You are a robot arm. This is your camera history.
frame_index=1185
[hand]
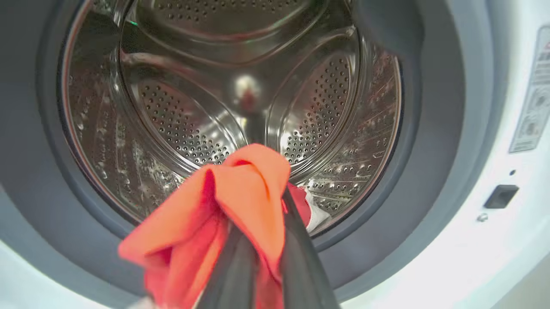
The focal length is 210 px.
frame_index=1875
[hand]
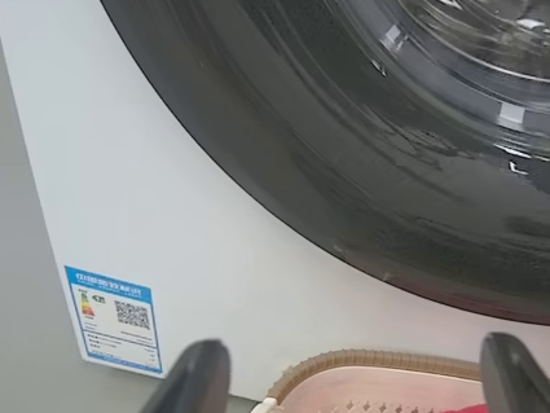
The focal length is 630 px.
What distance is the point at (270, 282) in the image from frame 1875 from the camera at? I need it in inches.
~18.2 inches

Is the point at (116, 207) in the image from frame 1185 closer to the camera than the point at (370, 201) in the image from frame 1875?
yes

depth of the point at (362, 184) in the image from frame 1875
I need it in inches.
~13.8 inches

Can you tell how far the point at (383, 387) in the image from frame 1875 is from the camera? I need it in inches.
~18.1 inches

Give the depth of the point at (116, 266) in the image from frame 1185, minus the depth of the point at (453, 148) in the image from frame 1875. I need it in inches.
-5.9 inches

